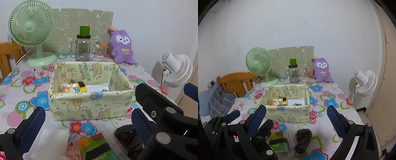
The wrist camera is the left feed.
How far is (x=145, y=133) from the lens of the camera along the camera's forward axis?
7.2cm

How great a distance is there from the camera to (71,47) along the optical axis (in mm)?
666

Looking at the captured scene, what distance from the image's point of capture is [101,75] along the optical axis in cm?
38.0

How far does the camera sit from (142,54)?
0.805 meters

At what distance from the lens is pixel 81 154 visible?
187 millimetres

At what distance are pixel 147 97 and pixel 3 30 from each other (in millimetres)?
826

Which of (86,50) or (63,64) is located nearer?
(63,64)

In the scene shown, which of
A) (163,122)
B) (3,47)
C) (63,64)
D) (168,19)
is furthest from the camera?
(168,19)

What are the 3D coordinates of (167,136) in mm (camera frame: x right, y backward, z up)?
(34, -41, -27)

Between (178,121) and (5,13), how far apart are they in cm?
84.2

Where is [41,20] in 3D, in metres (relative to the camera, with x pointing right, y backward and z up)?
(-0.221, -0.355, 0.237)

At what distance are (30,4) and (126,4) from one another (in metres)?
0.556

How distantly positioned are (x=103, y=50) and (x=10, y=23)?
1.694ft

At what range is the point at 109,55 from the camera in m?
0.712

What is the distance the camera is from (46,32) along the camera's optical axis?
403mm

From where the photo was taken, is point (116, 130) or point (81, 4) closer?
point (116, 130)

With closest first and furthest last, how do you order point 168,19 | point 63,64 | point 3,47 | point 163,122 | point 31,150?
1. point 163,122
2. point 31,150
3. point 63,64
4. point 3,47
5. point 168,19

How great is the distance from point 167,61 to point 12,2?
3.612 ft

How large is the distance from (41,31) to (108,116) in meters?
0.408

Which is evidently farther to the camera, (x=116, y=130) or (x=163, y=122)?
(x=116, y=130)

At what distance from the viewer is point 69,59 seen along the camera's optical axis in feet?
1.971

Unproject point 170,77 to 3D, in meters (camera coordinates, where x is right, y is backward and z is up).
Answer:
(0.555, -0.737, 0.013)

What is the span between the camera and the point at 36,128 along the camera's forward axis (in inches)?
3.26
